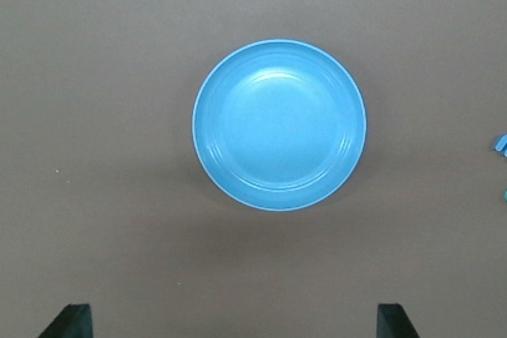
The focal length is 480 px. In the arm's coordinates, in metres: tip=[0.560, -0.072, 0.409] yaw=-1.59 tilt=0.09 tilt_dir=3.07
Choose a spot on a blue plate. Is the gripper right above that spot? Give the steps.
Blue plate: pixel (280, 125)
Going straight down, the gripper lands at: (259, 125)
Gap right in the picture ~ 0.025 m
Gap up in the picture ~ -0.001 m
Picture right, in the arm's axes = (cos(yaw), sin(yaw)) = (cos(-1.59), sin(-1.59)) = (-0.019, -1.000)
Picture up, in the arm's axes = (-sin(yaw), cos(yaw)) = (1.000, -0.019)
Move = gap right * picture right + gap up * picture up = 0.025 * (-0.019, -1.000) + (-0.001) * (1.000, -0.019) = (-0.001, -0.025) m
Goal = tip + move = (0.560, -0.072) + (-0.001, -0.025) = (0.559, -0.097) m
Distance to move = sqrt((-0.001)**2 + (-0.025)**2) = 0.025 m
Lined up (within 0.02 m)? 0.025 >= 0.02, so no
